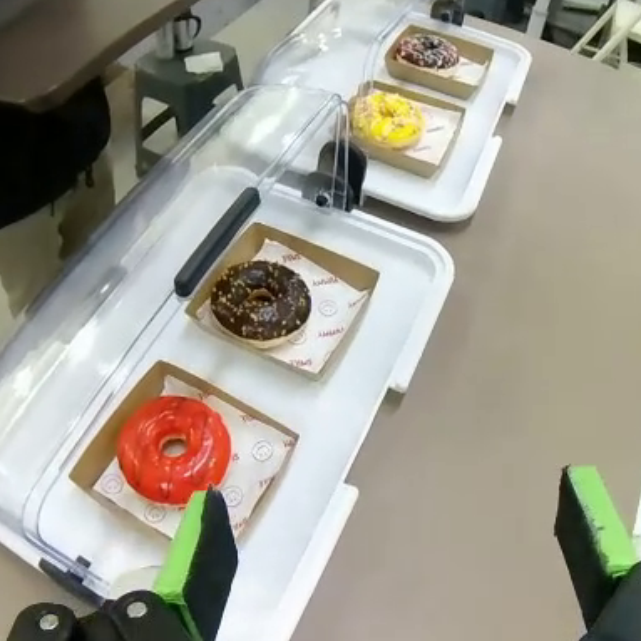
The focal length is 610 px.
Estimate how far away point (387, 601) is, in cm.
43.8
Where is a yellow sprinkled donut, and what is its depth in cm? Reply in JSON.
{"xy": [387, 119], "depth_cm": 72.0}
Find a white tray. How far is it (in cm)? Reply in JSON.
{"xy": [287, 544], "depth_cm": 44.7}
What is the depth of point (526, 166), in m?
0.753
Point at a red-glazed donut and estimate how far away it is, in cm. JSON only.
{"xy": [164, 477], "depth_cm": 44.2}
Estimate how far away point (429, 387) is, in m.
0.553
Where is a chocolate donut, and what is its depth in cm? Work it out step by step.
Location: (261, 302)
Endpoints: (220, 281), (305, 324)
Size in pixels = √((305 − 220)² + (324 − 281)²) = 95 px
True size ≈ 9.0 cm
Distance from the camera = focal length × true size ÷ size in pixels = 610 × 9.0 ÷ 95 = 57.8 cm
